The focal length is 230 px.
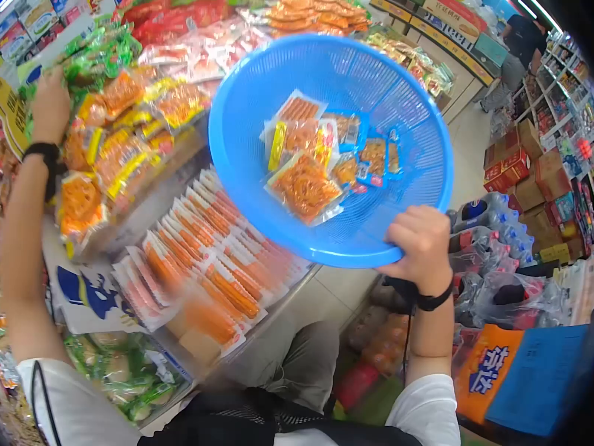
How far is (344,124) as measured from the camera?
0.36 metres

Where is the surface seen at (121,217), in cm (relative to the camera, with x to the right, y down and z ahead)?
(-26.3, -0.7, 27.0)

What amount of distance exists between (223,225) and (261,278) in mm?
96

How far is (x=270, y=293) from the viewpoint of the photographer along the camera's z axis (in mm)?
316

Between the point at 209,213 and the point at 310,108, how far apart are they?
0.796 feet

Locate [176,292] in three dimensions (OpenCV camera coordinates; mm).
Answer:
(-188, 112, 315)

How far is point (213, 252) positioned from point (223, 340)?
0.14 metres

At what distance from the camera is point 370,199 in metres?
0.36

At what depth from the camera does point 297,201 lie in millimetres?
328

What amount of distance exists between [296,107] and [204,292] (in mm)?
335

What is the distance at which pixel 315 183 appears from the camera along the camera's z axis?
0.33m

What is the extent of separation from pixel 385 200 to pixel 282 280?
214mm

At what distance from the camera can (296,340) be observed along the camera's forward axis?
67.8 cm

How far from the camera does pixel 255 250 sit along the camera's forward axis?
1.070ft

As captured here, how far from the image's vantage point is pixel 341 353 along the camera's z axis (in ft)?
3.16

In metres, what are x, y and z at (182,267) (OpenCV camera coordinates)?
(-0.172, 0.069, 0.311)

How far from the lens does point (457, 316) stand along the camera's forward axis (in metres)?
0.55
